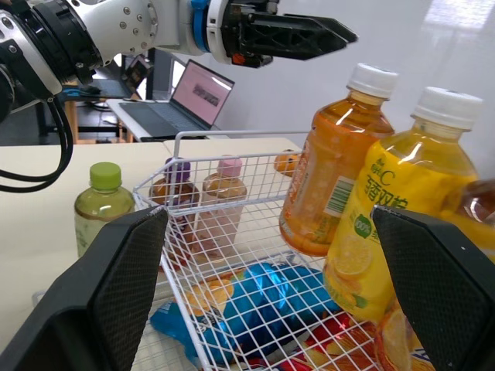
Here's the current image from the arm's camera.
- Moving straight from the camera at a steady speed, which of the cap seen at x=451, y=108 or the green-capped bottle seen at x=104, y=202 would be reached sooner?
A. the cap B. the green-capped bottle
- A
- To bring the yellow bottle seen at x=413, y=168 to the middle of the view, should the viewport pan right or left?
A. left B. right
- B
- After rotating the image 180 degrees, does the yellow bottle seen at x=413, y=168 appear to the left of the green-capped bottle seen at x=104, y=202?
A. no B. yes
- B
- A list sorted from nearest to farthest from the camera puts the green-capped bottle seen at x=104, y=202 before the cap seen at x=451, y=108. Is that order correct or wrong?
A. correct B. wrong
- B
- If the camera were centred on the green-capped bottle seen at x=104, y=202 and should pan to centre the cap seen at x=451, y=108, which pan direction would be an error, right or left?
A. left B. right
- A
